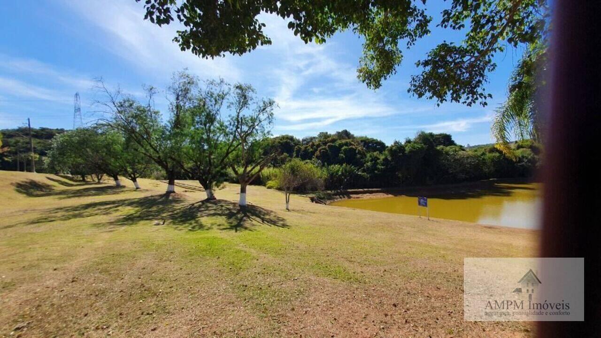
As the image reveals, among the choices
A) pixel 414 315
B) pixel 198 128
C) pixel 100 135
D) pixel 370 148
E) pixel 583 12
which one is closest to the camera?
pixel 583 12

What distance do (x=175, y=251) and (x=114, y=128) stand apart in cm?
1680

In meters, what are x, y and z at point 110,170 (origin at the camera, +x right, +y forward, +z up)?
(-20.58, 26.12, -0.20)

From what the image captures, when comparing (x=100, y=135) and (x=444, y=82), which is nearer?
(x=444, y=82)

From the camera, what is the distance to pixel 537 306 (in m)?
2.98

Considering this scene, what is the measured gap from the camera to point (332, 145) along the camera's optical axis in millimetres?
42969

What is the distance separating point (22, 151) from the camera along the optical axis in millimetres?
42938

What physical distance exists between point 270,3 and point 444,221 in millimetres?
13557

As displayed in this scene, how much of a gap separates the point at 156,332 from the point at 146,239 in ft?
15.5

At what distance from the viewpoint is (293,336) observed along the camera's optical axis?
2902 mm

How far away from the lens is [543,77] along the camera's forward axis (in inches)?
131

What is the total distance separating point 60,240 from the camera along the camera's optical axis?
6801 mm

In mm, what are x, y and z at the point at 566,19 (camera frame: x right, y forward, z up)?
(2448, 2229, 1377)

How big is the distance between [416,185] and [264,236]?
35.9 meters

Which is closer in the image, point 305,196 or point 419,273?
point 419,273

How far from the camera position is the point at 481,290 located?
411 cm

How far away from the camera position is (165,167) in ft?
59.5

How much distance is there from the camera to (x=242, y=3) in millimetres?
3441

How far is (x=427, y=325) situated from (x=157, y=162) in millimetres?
19006

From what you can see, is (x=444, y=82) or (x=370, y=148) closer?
(x=444, y=82)

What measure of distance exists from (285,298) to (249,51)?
13.9ft

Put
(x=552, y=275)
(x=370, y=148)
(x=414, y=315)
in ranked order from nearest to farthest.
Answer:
1. (x=552, y=275)
2. (x=414, y=315)
3. (x=370, y=148)

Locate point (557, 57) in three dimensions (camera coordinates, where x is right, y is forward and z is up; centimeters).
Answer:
(245, 231, 107)
